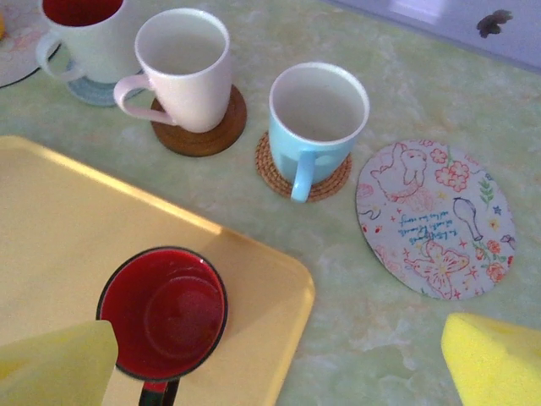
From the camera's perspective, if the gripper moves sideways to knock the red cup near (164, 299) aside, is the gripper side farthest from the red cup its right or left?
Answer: right
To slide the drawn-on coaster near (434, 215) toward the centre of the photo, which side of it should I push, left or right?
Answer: right
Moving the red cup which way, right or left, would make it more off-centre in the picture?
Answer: left
